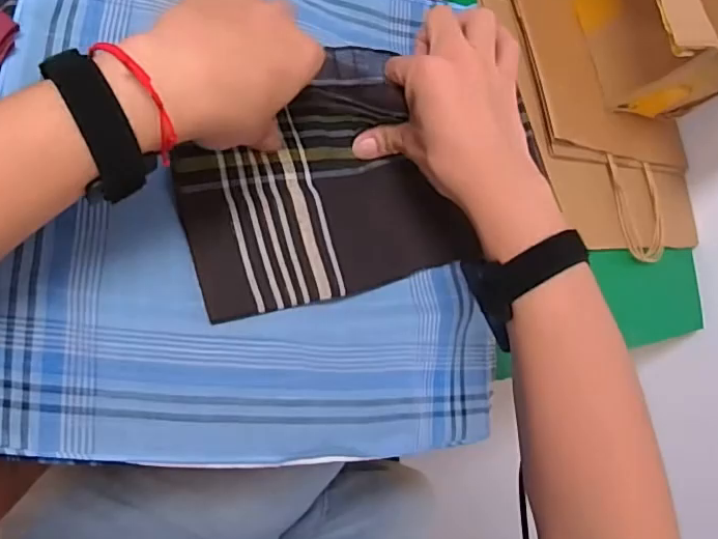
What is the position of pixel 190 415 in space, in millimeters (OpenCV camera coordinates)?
(-89, 82, 337)

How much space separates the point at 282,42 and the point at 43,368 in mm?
214

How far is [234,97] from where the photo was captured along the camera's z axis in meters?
0.280

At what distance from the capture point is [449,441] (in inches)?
17.19

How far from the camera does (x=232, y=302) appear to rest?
1.205 feet

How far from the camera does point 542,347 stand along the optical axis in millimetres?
344

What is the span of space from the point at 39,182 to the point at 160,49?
0.262ft

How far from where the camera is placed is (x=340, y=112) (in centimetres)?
44.0

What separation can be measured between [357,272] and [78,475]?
0.311 metres

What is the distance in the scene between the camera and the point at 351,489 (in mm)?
681

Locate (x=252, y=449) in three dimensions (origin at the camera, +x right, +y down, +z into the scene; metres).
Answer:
(-0.057, 0.104, 0.352)

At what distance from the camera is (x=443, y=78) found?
38.8 cm

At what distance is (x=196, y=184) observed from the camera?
0.370 m

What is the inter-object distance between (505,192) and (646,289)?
0.357 meters

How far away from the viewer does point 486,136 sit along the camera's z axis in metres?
0.384

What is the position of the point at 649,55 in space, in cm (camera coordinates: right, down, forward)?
(31.5, -20.7, 59.4)
